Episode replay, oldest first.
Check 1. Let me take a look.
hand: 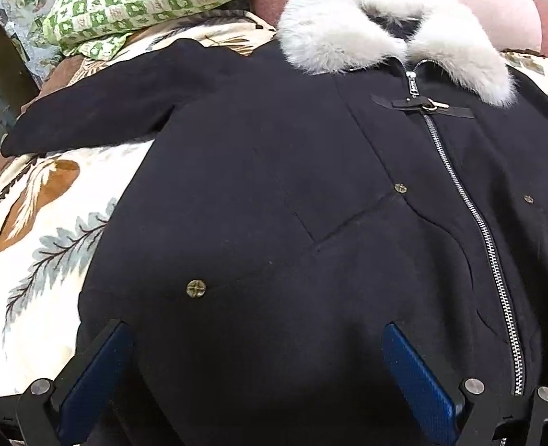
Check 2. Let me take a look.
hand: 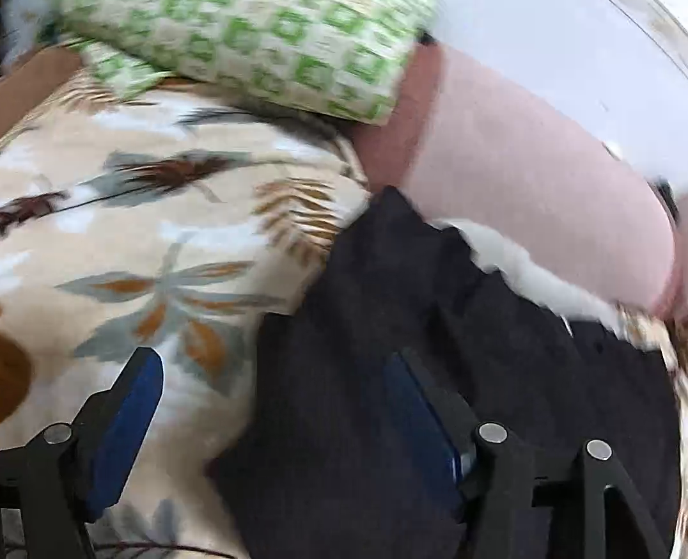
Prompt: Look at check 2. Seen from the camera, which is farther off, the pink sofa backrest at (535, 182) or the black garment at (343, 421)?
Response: pink sofa backrest

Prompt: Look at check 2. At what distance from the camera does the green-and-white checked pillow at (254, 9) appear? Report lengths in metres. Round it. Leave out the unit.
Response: 0.36

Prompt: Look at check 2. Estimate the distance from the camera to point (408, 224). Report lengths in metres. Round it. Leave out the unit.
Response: 0.30

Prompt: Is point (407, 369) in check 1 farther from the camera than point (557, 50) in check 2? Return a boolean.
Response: False

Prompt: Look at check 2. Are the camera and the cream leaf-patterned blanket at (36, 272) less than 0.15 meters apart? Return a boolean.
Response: False

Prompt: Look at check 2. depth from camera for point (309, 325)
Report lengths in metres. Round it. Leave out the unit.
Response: 0.24

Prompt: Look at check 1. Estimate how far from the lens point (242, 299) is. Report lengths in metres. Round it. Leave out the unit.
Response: 0.15

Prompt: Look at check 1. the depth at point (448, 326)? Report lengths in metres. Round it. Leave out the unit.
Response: 0.13

